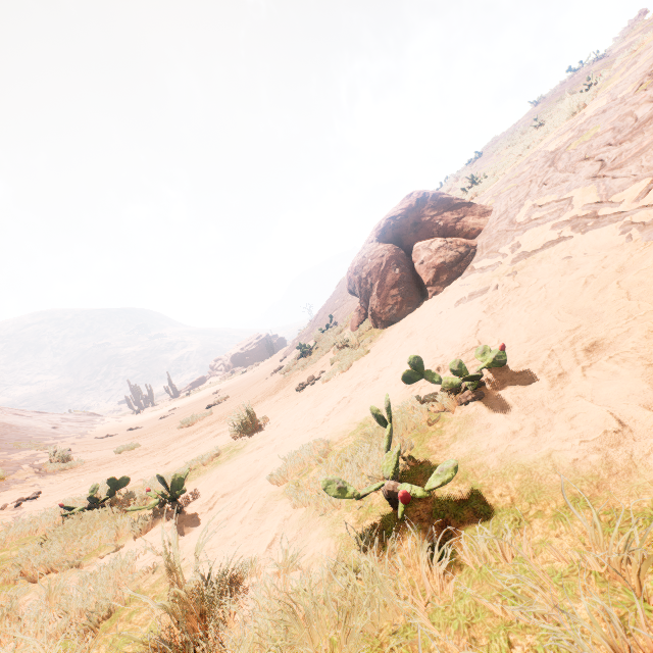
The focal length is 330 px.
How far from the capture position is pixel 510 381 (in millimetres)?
2533

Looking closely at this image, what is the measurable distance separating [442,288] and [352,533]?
5.49 metres

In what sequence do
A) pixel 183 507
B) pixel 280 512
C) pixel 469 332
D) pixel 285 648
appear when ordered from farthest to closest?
pixel 469 332 → pixel 183 507 → pixel 280 512 → pixel 285 648

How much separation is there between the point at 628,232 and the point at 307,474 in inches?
170

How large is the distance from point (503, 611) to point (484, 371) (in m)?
2.09

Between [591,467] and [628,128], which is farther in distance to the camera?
[628,128]

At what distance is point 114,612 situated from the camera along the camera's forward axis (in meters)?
1.88

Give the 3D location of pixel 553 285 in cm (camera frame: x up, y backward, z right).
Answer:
(48, -378, 263)

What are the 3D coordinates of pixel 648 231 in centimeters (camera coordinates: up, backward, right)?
(100, -344, 339)

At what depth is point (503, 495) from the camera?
5.02 feet

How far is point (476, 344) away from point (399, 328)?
285cm

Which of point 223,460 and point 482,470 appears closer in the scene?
point 482,470

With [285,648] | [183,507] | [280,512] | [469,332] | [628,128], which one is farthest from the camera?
[628,128]

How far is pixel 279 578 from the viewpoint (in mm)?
1643

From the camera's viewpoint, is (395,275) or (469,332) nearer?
(469,332)

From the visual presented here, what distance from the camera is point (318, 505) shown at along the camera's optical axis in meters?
2.14

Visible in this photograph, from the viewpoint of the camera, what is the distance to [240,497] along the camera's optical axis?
111 inches

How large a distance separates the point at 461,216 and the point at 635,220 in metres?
4.04

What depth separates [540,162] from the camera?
22.9ft

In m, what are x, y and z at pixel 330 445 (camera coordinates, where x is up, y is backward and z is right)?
(-1.13, -3.10, 0.03)

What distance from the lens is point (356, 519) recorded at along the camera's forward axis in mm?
1858

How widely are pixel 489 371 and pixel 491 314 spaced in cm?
150

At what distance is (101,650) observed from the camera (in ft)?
5.44
